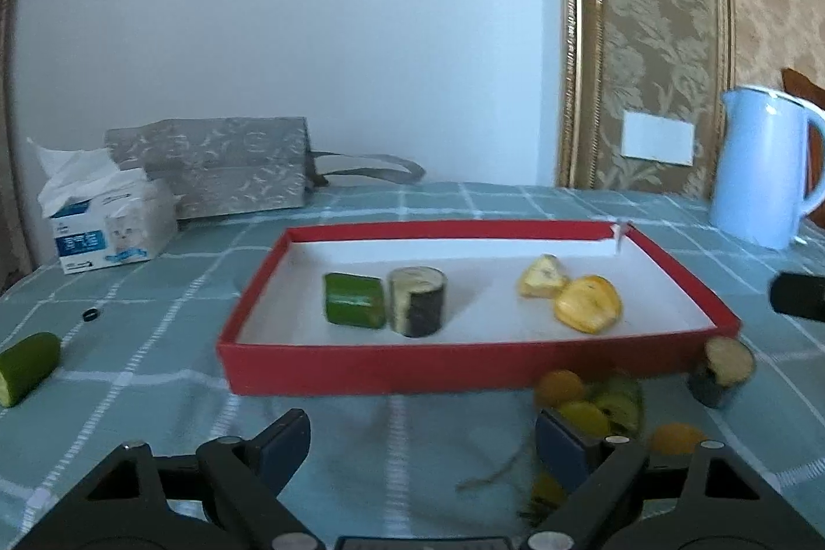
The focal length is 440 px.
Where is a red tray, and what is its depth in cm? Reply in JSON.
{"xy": [370, 370], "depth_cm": 22.0}
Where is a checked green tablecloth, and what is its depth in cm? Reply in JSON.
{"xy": [154, 332], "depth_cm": 28.1}
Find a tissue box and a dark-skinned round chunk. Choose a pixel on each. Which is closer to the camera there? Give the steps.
Tissue box: pixel (111, 227), depth ≈ 37.0 cm
Dark-skinned round chunk: pixel (417, 301), depth ≈ 26.4 cm
Compare the depths: 26.4 < 37.0
Answer: dark-skinned round chunk
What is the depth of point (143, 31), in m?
0.619
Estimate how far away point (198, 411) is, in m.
0.213
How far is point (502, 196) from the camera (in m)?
0.612
